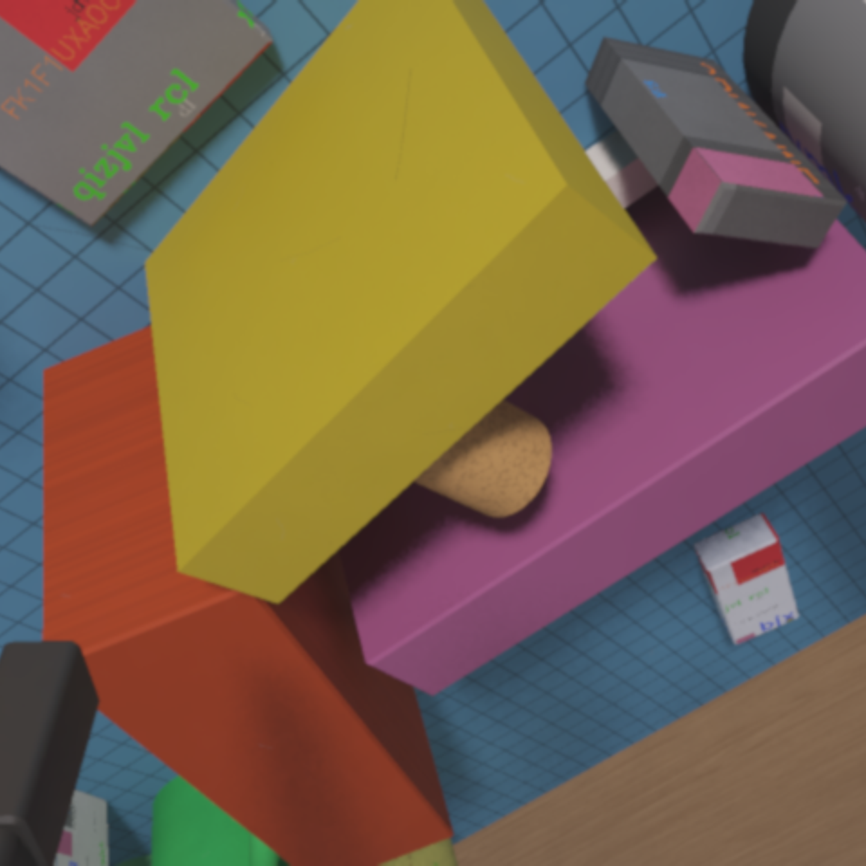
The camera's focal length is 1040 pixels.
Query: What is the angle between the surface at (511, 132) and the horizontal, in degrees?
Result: 90
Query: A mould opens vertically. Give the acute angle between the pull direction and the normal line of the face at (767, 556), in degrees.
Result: 1
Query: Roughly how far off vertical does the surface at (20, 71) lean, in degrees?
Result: 90
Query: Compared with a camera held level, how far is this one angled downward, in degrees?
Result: 42
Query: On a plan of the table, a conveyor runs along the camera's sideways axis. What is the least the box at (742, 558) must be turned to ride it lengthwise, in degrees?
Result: 68
